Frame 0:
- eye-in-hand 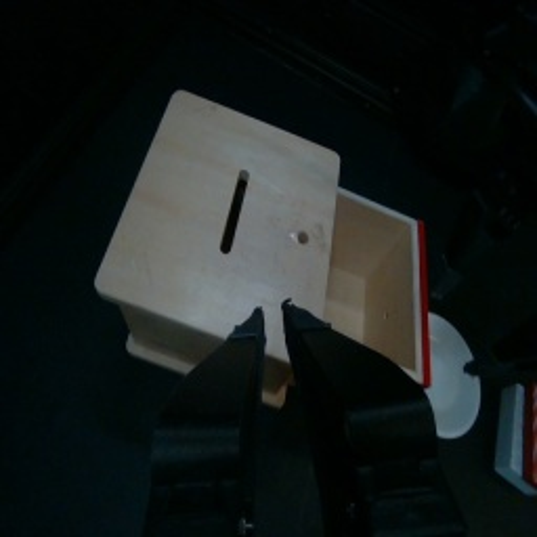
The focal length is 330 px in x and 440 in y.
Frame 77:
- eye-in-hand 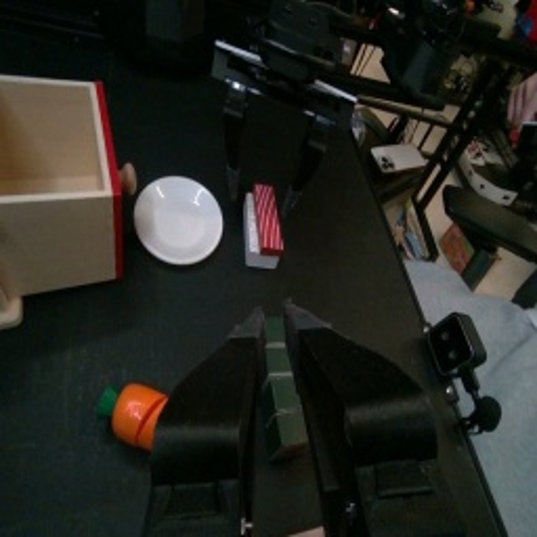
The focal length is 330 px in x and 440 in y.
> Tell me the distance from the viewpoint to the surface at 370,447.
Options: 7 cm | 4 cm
7 cm
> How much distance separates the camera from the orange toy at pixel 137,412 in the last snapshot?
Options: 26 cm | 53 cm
26 cm
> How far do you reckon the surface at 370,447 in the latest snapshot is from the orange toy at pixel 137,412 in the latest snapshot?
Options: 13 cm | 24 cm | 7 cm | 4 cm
24 cm
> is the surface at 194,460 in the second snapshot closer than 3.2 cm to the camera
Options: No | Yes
No
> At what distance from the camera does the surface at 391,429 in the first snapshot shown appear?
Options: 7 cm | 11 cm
7 cm
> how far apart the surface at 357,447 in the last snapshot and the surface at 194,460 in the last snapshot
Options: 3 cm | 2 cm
3 cm
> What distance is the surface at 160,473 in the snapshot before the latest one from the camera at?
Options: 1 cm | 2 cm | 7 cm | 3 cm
7 cm
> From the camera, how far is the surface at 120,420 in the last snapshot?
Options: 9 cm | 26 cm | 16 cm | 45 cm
26 cm
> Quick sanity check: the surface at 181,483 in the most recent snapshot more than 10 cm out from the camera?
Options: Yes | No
No
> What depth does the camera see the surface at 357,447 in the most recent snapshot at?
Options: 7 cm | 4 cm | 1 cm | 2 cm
7 cm
